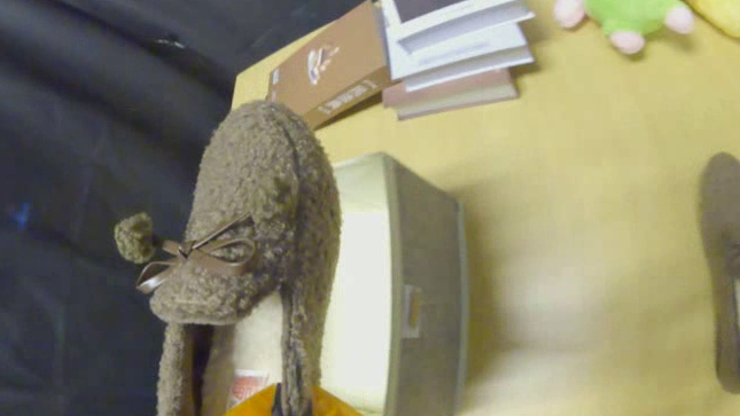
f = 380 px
Comparing how far the spot at pixel (22, 86) and the spot at pixel (13, 346) are from the camera, the nearer is the spot at pixel (13, 346).
The distance between the lens and the spot at pixel (483, 149) is 433 mm.
How much farther the spot at pixel (106, 89) is than the spot at pixel (474, 116) from the camera: 247 mm.
From the lens, the spot at pixel (326, 107) is about 531 mm away.
The spot at pixel (163, 100) has a depth from the camera of 821 mm.
The estimated distance from the spot at pixel (22, 86) to the spot at pixel (106, 89) is 220 mm.
Going straight from the spot at pixel (483, 149) to the spot at pixel (163, 100) covers 792 mm.
